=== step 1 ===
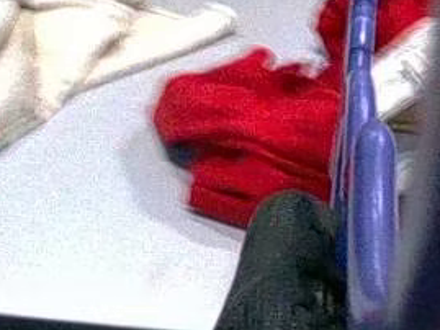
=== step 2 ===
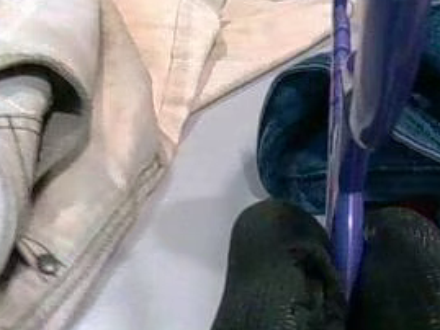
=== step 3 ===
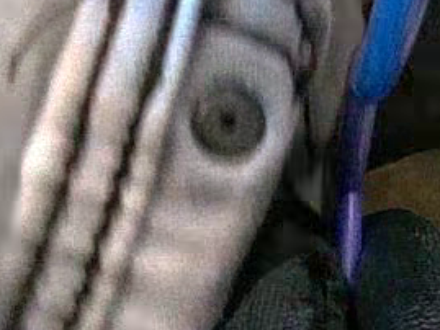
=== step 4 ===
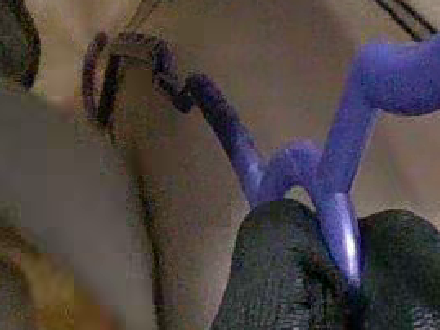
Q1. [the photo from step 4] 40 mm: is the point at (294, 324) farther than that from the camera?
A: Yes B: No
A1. A

